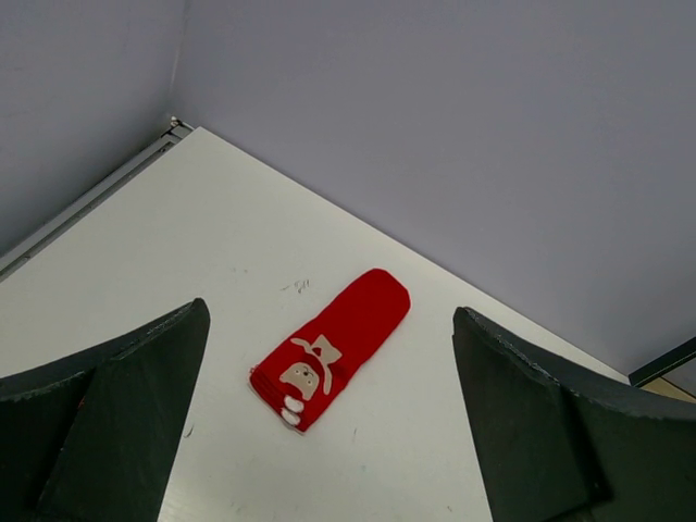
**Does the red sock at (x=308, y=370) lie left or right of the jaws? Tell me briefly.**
To line up with the red sock at (x=308, y=370), the gripper must shift left.

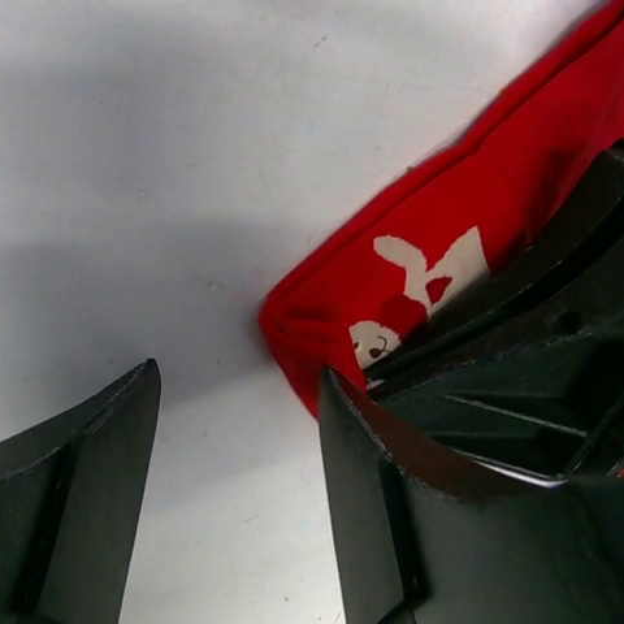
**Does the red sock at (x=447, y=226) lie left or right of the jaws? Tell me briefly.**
To line up with the red sock at (x=447, y=226), the gripper must shift right.

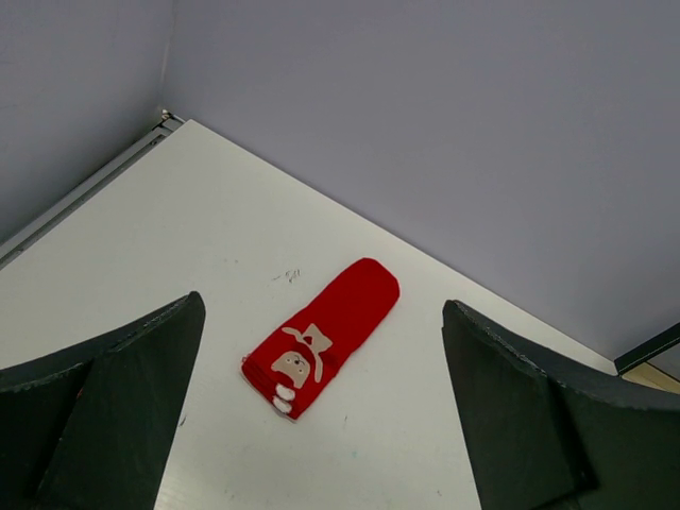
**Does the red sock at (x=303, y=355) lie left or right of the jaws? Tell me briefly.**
To line up with the red sock at (x=303, y=355), the gripper must shift left.

